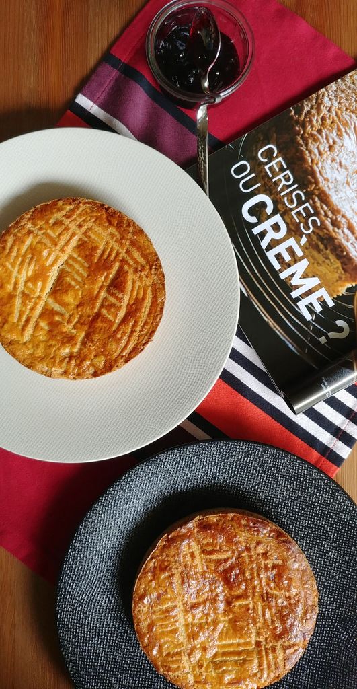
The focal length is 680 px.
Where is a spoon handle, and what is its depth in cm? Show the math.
Location: (203, 147)
Edges: (202, 104), (208, 196)
Size in pixels = sqrt((208 - 202)^2 + (196 - 104)^2) = 92 px
Physical size: about 7.3 cm
Depth = focal length * physical size / size in pixels = 680 * 7.3 / 92 = 54.0 cm
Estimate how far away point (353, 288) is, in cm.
56.6
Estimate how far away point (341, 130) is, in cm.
56.4
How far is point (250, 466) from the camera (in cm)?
54.1
